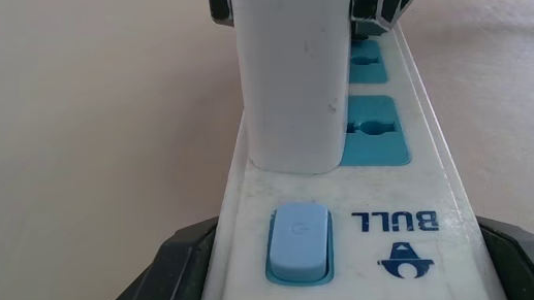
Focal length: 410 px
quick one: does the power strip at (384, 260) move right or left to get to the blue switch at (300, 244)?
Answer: left
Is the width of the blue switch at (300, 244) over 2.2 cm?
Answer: no
